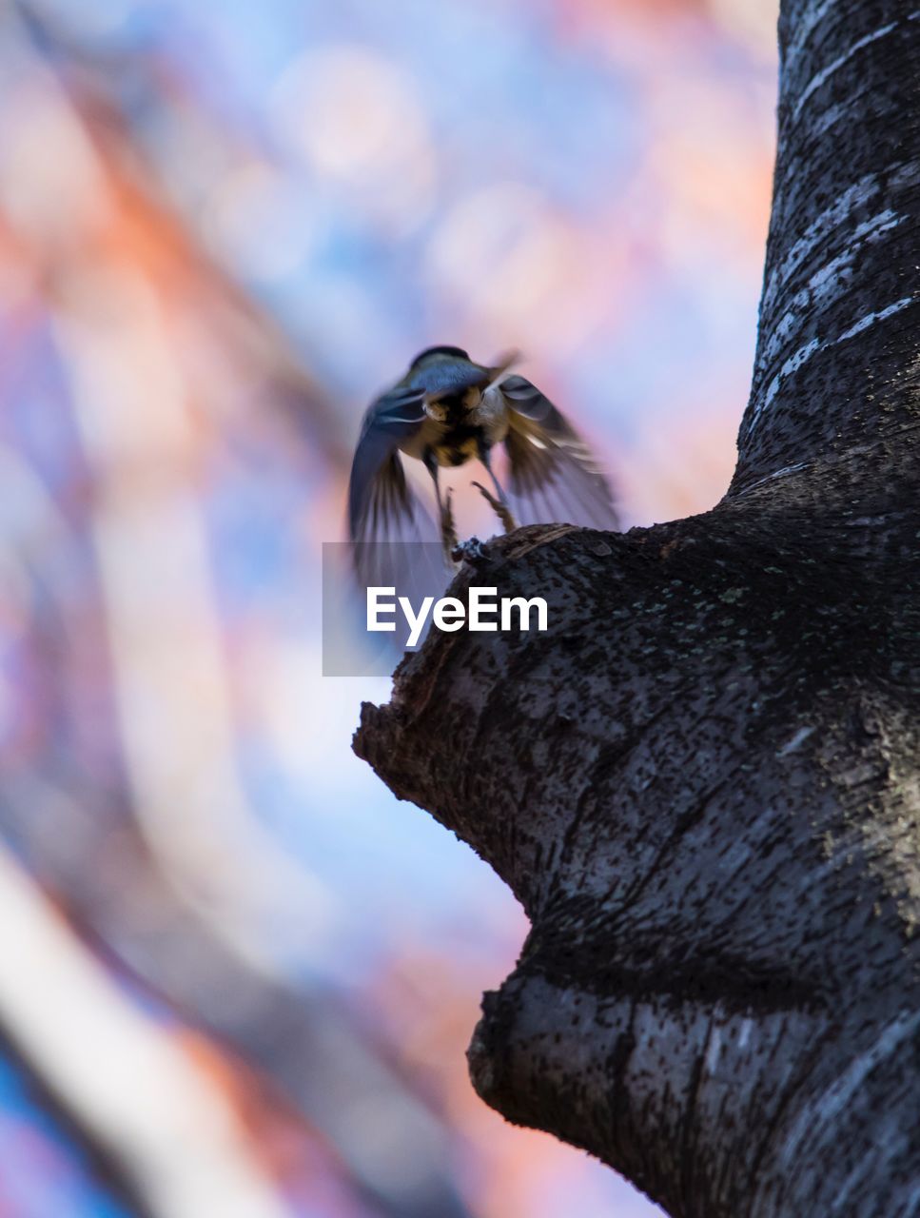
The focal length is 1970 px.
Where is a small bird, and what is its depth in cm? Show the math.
Pixel: (468, 431)
Edges: (359, 442), (597, 465)
Size in pixels = sqrt((597 - 359)**2 + (465 - 442)**2) = 239 px
Real size ~ 8.5 cm
Distance from the camera = focal length * real size / size in pixels = 1970 * 8.5 / 239 = 70.1 cm
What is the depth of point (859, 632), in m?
0.462
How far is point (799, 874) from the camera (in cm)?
42.1
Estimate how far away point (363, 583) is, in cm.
65.8
